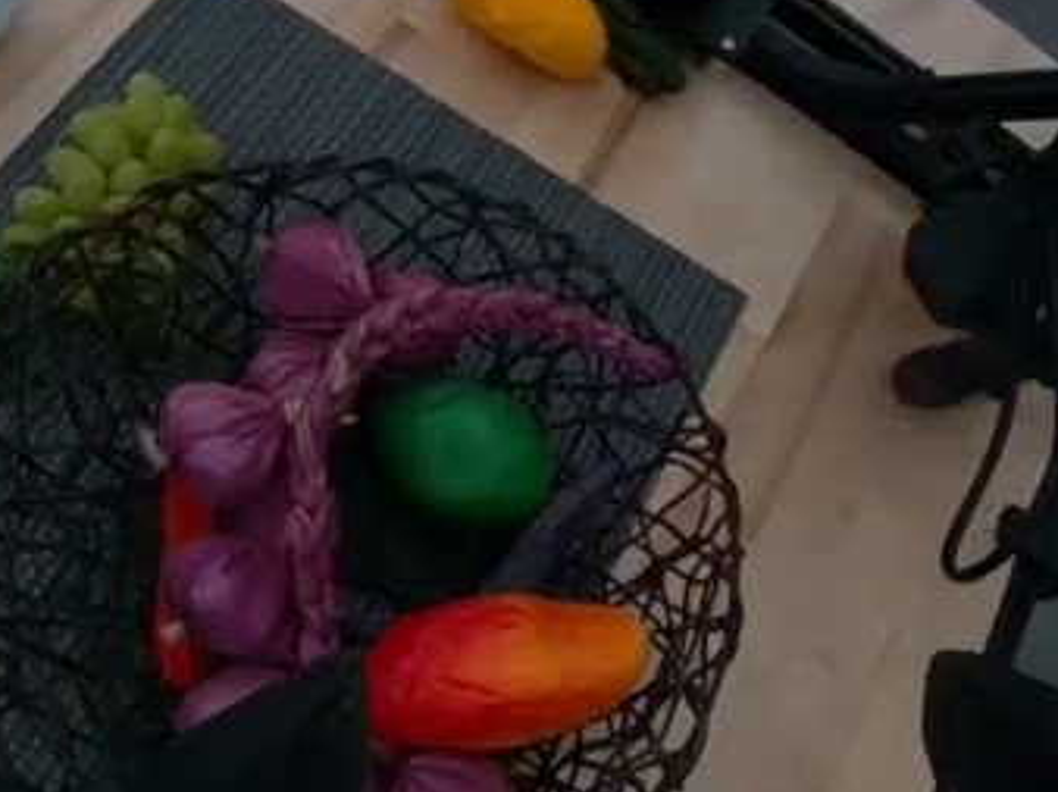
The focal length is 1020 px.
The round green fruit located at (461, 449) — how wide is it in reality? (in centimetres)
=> 8.9
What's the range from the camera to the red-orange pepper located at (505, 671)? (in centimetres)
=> 38.5
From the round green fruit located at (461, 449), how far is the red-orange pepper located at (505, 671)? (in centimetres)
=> 10.4
